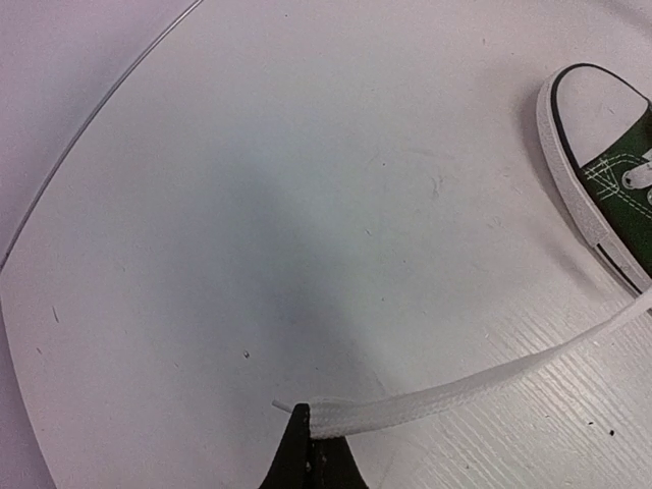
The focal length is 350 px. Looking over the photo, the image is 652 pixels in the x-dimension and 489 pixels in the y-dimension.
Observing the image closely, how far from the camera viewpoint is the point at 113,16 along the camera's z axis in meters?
0.33

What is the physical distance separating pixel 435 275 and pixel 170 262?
19.4cm

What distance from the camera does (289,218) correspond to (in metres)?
0.23

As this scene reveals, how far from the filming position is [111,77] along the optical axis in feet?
1.28

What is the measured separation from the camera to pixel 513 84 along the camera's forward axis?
0.19m

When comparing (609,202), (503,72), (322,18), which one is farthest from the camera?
(322,18)

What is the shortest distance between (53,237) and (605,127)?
0.52m

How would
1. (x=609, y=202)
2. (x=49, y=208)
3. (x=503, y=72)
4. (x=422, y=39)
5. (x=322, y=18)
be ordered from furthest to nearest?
(x=49, y=208) → (x=322, y=18) → (x=422, y=39) → (x=503, y=72) → (x=609, y=202)

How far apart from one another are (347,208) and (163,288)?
0.16 m

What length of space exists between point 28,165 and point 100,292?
288mm

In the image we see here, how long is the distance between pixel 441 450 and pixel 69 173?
476 millimetres

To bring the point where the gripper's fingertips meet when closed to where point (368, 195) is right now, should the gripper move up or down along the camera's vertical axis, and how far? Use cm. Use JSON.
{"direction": "up", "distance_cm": 7.9}

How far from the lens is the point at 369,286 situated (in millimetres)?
198

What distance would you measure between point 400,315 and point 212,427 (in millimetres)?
150

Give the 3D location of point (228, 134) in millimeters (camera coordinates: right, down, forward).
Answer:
(-72, -84, 267)

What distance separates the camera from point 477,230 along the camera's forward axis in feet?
0.60

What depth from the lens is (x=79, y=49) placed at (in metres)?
0.33

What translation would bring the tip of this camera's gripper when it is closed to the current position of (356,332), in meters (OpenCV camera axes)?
(0.022, 0.002, 0.100)

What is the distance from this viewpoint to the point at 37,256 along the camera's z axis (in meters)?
0.35

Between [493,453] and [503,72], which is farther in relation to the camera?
[503,72]

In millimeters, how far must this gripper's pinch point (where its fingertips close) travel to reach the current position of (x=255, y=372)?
127

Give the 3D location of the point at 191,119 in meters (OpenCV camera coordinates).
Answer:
(-0.115, -0.108, 0.290)

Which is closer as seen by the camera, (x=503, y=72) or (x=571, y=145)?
(x=571, y=145)

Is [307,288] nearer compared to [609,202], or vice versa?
[609,202]

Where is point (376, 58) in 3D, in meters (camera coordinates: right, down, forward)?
(0.045, -0.136, 0.236)

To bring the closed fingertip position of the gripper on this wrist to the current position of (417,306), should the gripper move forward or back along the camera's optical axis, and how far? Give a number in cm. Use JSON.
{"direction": "forward", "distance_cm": 9.2}

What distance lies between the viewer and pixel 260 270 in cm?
22.5
